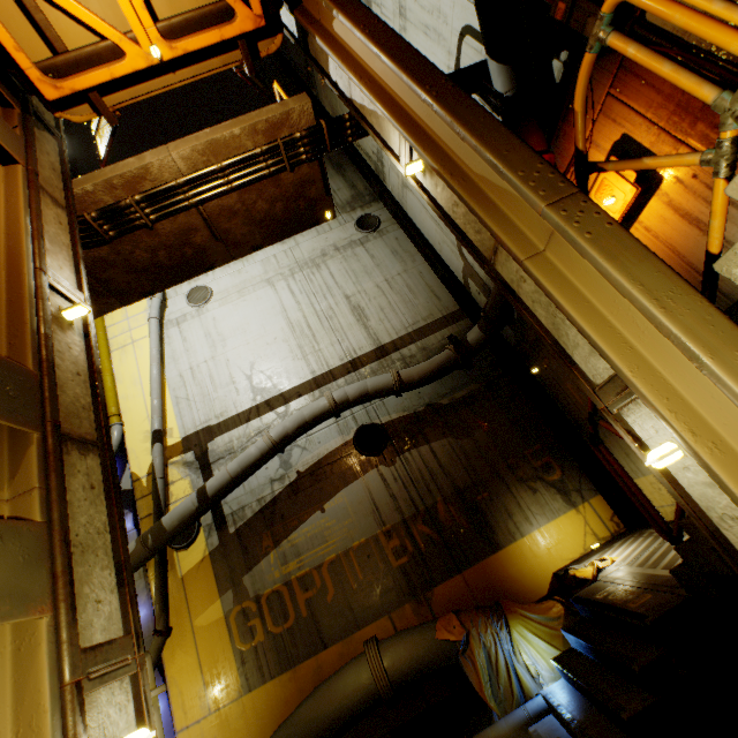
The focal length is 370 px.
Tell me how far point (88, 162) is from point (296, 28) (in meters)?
14.5

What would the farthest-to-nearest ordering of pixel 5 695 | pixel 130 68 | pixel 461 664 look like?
pixel 461 664, pixel 130 68, pixel 5 695

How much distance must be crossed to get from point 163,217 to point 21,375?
3.80 meters

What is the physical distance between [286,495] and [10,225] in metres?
6.78

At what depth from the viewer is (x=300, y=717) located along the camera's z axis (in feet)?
18.9

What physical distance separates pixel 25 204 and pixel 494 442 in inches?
334

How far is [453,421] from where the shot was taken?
8773 mm

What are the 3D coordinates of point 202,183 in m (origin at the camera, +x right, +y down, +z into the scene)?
(-2.34, -2.60, 5.18)

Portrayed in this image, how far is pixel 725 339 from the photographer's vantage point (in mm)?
1634

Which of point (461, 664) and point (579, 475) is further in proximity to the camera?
point (579, 475)

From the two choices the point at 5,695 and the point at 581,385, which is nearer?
the point at 5,695

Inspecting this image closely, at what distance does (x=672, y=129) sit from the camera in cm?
384

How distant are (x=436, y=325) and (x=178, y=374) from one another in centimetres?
716

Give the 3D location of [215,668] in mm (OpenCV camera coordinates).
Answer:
(-2969, 5772, 7117)

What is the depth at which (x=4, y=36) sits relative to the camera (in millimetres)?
3379

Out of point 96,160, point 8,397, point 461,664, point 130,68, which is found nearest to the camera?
point 8,397

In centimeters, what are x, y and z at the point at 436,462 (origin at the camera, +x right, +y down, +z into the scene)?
(154, 214, 840)

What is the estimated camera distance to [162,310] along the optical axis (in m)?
11.1

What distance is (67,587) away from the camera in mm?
2016

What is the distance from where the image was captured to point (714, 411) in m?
1.86

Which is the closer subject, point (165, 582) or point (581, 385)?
point (581, 385)

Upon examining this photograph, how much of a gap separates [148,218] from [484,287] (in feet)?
22.8

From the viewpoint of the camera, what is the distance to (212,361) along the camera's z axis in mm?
10148
